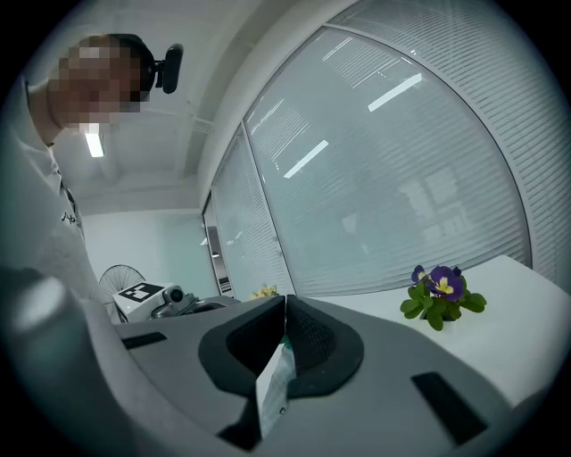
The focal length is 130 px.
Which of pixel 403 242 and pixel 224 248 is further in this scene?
pixel 224 248

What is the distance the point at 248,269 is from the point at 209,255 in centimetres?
149.5

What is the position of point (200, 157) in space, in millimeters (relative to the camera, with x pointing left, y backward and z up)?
(1775, -2296, 1461)

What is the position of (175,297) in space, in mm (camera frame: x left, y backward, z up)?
(158, -146, -98)

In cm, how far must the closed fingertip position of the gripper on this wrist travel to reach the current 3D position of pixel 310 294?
67.3

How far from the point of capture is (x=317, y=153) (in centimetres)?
58.8

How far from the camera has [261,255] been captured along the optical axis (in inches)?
38.17

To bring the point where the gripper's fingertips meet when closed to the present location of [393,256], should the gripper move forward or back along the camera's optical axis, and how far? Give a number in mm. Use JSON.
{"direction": "forward", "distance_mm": 304}

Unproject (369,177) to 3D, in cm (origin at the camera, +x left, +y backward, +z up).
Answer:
(-31.2, -44.4, 19.5)

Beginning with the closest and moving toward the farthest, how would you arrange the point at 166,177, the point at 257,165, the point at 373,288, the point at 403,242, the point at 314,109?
the point at 403,242
the point at 373,288
the point at 314,109
the point at 257,165
the point at 166,177

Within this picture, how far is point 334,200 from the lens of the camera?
0.561 metres

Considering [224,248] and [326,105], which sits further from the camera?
[224,248]

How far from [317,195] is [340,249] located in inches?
10.52

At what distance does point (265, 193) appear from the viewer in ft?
2.907

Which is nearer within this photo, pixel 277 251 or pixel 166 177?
pixel 277 251

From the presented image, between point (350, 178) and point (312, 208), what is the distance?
0.220 meters

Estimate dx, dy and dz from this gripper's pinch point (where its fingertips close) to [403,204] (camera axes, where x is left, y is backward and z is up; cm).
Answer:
(-40.6, -26.6, 13.5)

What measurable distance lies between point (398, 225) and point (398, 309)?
27.5 centimetres

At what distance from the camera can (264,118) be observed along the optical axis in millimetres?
840

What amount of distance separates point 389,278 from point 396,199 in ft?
0.963

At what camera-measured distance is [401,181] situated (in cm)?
36.8

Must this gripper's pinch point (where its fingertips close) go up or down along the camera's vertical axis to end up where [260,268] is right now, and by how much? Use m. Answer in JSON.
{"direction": "down", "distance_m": 0.248}

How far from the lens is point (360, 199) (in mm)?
480

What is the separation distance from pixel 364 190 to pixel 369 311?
424mm

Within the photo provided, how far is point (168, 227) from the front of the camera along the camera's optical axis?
1.917m

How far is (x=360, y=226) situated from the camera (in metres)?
0.492

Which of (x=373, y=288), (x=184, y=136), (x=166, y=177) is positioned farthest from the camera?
(x=166, y=177)
